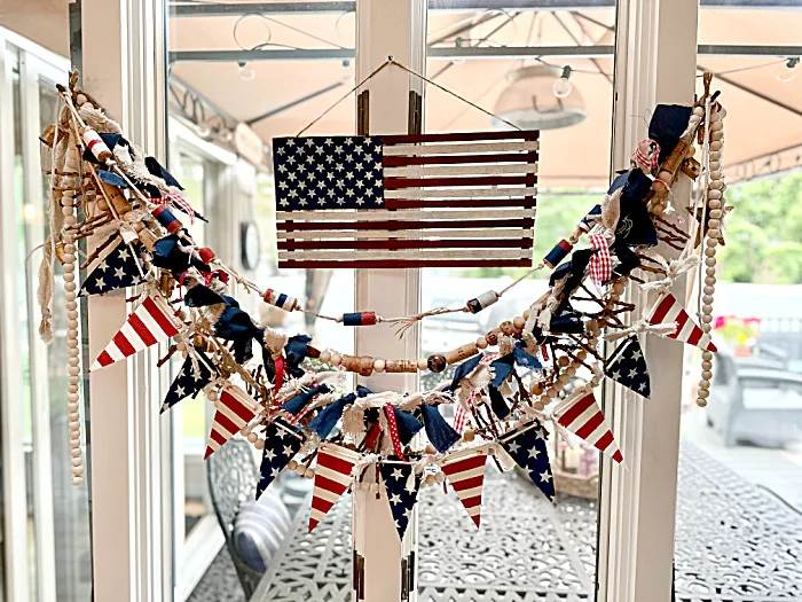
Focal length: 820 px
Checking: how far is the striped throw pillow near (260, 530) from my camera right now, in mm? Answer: 4066 mm.
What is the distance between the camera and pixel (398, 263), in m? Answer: 3.337 m.
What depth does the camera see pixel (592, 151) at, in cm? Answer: 363.8 cm.
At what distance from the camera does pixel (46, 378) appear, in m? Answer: 4.421 m.
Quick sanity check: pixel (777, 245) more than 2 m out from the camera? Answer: Yep.
